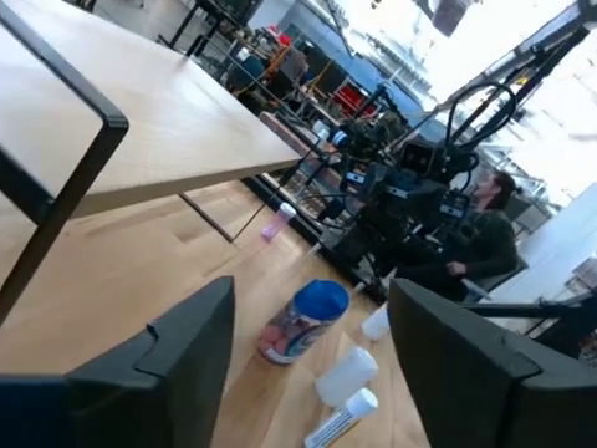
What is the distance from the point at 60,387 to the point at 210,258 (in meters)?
0.445

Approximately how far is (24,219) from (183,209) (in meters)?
0.219

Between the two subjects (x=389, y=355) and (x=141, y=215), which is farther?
(x=389, y=355)

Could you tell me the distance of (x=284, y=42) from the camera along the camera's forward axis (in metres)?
3.618

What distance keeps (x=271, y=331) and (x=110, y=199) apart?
0.268 m

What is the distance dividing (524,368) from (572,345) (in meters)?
0.797

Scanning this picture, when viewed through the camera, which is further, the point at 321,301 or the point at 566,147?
the point at 566,147

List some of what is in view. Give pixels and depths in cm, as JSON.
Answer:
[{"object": "blue bottle", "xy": [305, 322], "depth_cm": 37.1}]

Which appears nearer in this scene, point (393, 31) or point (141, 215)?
point (141, 215)

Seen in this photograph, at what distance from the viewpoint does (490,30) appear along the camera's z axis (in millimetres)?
3445

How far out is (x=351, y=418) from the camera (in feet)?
1.050

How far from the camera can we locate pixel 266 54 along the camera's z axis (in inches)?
142.55

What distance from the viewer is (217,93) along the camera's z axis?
0.433 meters

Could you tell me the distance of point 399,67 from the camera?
3.695 m

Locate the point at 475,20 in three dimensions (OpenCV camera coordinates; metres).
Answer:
(1.493, -1.718, 3.451)

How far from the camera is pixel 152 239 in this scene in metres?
0.415

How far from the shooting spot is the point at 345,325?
592 millimetres

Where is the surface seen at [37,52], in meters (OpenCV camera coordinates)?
(-0.075, -0.049, 0.113)
